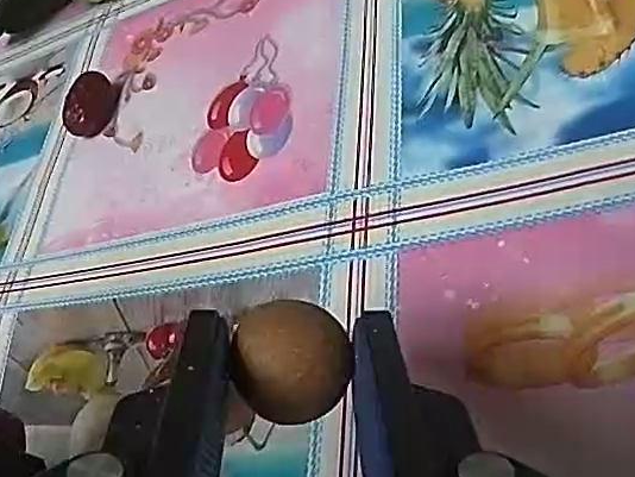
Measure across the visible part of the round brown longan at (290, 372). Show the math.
True size ≈ 2.1 cm
Edge pixels: (288, 425), (294, 300)
Size in the image = √((294 − 288)² + (425 − 300)²) = 125 px
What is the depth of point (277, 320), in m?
0.116
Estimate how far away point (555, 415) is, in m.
0.144
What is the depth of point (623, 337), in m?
0.146
